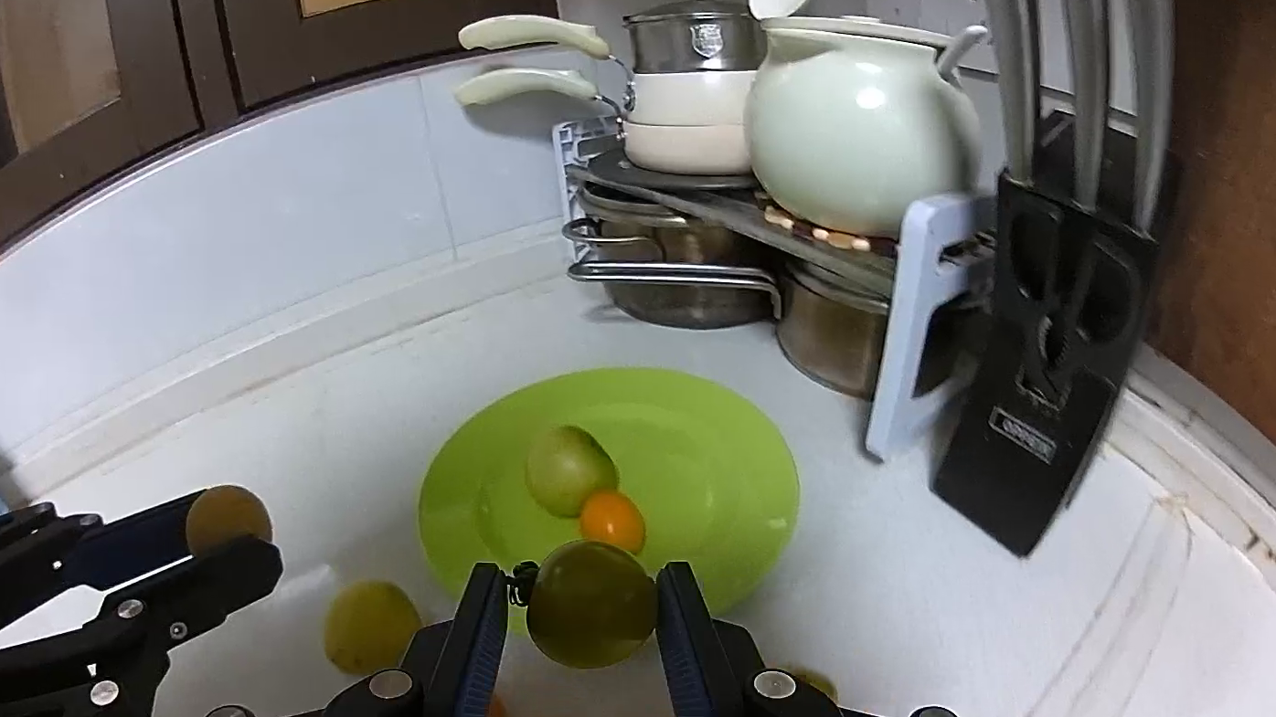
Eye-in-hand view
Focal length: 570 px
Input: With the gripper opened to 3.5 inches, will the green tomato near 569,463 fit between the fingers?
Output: Yes
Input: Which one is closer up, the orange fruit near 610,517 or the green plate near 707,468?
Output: The orange fruit.
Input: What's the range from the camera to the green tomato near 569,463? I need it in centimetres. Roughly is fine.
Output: Close to 30 centimetres.
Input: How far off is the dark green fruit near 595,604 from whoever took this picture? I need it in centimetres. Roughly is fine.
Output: Roughly 11 centimetres.
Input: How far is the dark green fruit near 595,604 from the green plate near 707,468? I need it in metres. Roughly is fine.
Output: ~0.24 metres
